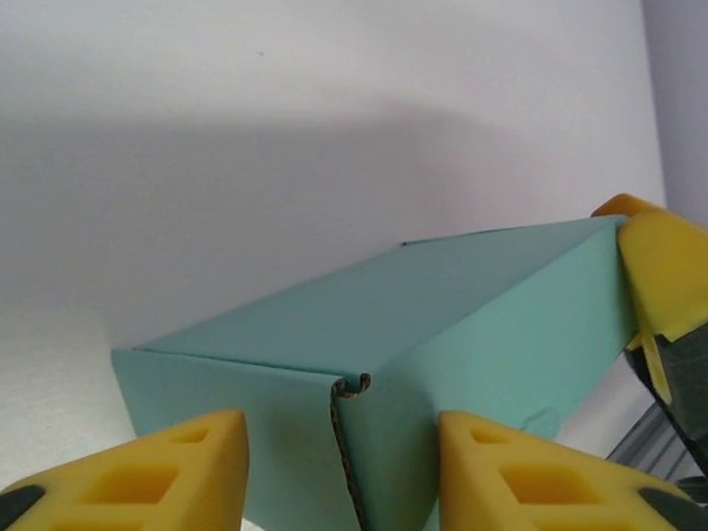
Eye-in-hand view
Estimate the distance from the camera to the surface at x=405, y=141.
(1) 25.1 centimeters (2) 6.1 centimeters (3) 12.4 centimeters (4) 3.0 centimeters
(1)
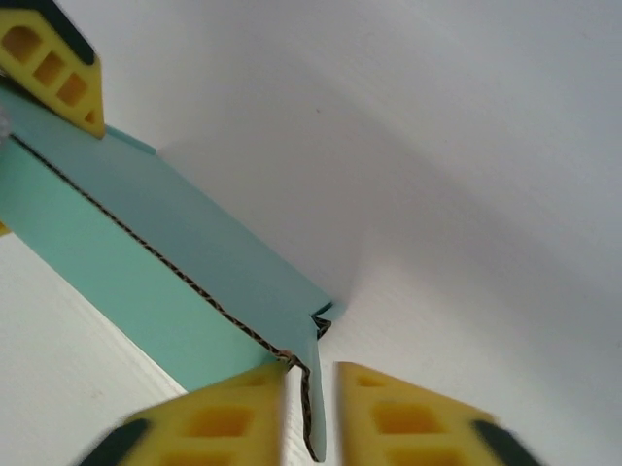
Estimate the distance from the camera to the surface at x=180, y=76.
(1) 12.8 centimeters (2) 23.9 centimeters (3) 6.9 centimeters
(2)
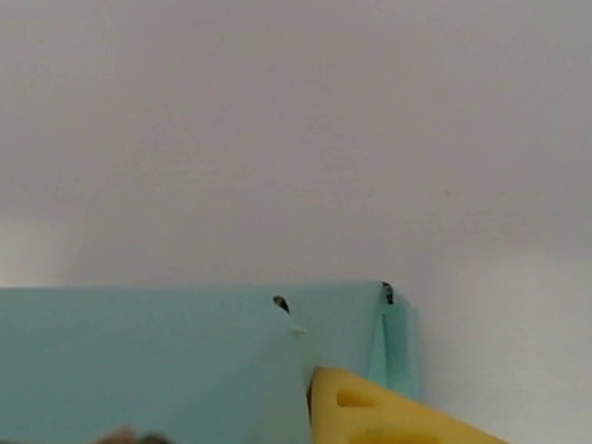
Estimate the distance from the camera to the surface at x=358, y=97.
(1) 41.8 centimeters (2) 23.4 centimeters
(2)
